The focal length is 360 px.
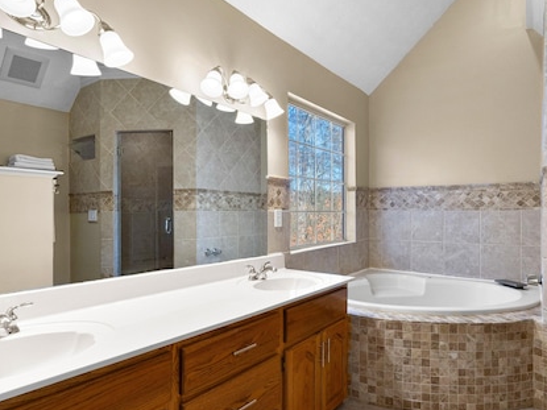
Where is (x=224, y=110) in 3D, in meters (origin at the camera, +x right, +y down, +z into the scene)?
(-0.28, -0.55, 2.12)

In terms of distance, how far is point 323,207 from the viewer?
3.21m

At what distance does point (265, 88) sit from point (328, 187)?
1206 millimetres

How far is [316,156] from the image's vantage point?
10.3 ft

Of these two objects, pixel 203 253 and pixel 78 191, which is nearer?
pixel 78 191

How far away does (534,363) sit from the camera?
2072mm

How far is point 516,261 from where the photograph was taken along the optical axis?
286 cm

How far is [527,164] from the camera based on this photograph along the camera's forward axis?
9.34ft

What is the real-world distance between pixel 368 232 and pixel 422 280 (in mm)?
669

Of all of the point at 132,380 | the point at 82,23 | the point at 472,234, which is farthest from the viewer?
the point at 472,234

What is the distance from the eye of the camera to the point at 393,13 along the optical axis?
2919 mm

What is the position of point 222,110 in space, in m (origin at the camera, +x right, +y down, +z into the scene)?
(-0.30, -0.55, 2.10)

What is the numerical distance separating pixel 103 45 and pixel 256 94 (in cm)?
94

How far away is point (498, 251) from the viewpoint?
2915mm

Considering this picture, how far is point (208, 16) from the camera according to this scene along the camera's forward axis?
202cm

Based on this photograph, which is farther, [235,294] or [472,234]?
[472,234]

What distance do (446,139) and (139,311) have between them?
114 inches

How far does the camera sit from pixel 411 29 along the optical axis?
3.18 meters

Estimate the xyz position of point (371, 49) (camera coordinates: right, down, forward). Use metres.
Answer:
(0.83, -1.32, 3.10)

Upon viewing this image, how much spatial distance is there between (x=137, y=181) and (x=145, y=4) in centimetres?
83

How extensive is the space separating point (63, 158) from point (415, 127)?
115 inches

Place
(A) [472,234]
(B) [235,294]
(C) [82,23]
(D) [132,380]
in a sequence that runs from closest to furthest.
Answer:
(D) [132,380], (C) [82,23], (B) [235,294], (A) [472,234]
